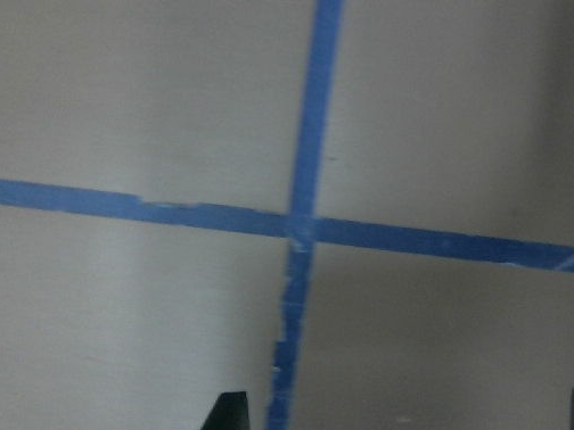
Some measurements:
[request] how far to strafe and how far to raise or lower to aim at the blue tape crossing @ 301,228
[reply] Left: 3.8 centimetres, up: 4.5 centimetres
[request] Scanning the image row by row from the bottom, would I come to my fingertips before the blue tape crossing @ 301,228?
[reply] Yes
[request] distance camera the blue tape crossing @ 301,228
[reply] 21.0 centimetres
